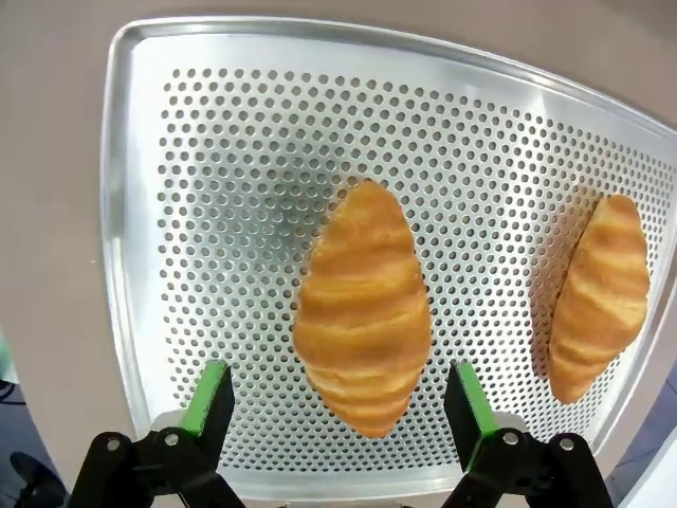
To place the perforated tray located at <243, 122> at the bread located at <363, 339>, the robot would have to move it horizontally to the right in the image.
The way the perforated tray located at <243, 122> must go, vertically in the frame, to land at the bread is down.
